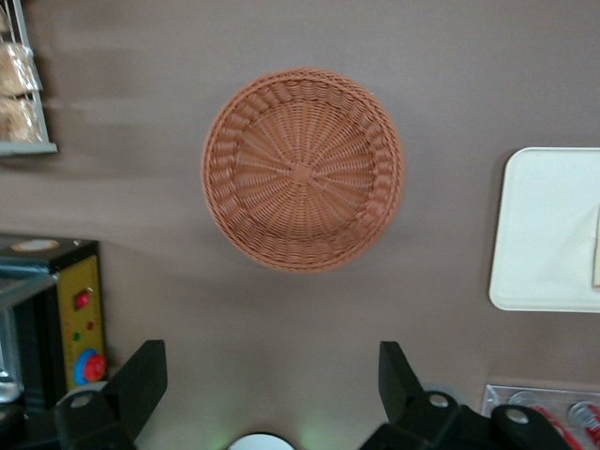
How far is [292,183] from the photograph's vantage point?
0.578 metres

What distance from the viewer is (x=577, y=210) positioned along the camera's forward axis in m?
0.569

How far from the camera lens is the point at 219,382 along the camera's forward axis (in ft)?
2.221

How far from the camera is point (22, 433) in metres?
0.098

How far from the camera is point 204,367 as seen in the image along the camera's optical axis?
672mm

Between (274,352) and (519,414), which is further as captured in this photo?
(274,352)

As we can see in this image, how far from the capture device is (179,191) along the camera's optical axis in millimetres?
600

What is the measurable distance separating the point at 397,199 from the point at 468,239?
0.530 feet

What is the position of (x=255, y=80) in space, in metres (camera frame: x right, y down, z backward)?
(-0.065, -0.207, -0.500)

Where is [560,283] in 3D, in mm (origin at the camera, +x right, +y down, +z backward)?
(426, 89, -597)

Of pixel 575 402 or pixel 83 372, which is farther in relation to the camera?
pixel 575 402

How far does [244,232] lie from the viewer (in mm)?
574

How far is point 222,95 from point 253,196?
163 mm

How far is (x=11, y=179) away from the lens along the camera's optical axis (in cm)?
61.1

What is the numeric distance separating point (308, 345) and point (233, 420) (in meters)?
0.219

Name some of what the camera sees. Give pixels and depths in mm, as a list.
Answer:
- basket (302, 169): 572 mm
- tray (544, 235): 581 mm

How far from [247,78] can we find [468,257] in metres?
0.455
